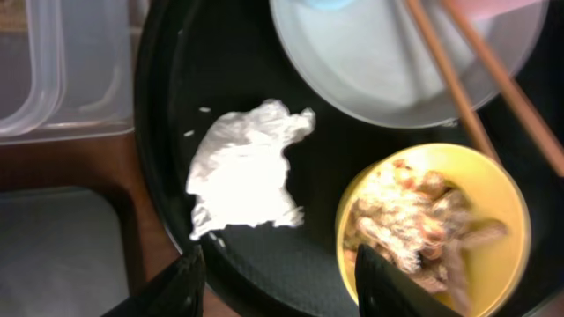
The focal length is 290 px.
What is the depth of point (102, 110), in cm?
19.5
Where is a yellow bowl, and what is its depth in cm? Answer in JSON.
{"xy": [496, 262], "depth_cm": 18.6}
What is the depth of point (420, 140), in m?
0.216
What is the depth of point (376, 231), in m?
0.191
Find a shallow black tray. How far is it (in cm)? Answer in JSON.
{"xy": [214, 65], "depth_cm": 20.1}
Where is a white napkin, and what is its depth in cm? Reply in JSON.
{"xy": [240, 166], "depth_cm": 17.4}
